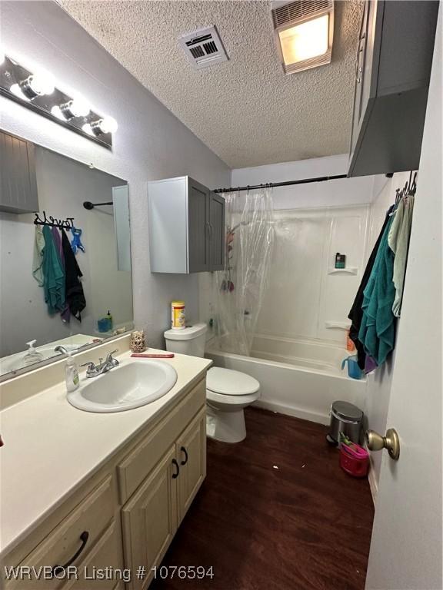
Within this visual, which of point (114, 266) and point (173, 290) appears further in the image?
point (173, 290)

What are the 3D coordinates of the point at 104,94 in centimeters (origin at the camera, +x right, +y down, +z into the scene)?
(-61, -105, 126)

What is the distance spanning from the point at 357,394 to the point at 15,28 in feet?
9.00

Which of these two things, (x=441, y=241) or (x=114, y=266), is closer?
(x=441, y=241)

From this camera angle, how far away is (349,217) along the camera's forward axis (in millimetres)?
2441

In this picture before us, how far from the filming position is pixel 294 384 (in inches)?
81.2

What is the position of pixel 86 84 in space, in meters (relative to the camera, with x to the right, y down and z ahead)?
(-0.66, -1.03, 1.17)

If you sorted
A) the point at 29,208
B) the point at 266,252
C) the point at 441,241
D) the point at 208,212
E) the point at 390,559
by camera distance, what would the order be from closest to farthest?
the point at 441,241 → the point at 390,559 → the point at 29,208 → the point at 208,212 → the point at 266,252

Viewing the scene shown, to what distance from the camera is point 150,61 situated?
1284 mm

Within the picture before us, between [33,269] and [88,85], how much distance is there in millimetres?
946

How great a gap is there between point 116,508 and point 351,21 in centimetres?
212

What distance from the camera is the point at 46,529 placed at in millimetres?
563

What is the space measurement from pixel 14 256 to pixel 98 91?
37.7 inches

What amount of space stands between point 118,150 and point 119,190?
215 millimetres

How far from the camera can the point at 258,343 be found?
113 inches

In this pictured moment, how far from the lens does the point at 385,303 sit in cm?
120

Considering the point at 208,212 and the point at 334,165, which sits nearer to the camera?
the point at 208,212

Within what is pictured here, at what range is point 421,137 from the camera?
82cm

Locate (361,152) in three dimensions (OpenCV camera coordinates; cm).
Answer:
(55, -56, 94)

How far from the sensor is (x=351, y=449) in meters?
1.56

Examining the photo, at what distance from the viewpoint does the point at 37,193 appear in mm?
994

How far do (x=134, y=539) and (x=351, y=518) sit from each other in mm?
1154

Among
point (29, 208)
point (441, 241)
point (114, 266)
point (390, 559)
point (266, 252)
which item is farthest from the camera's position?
point (266, 252)
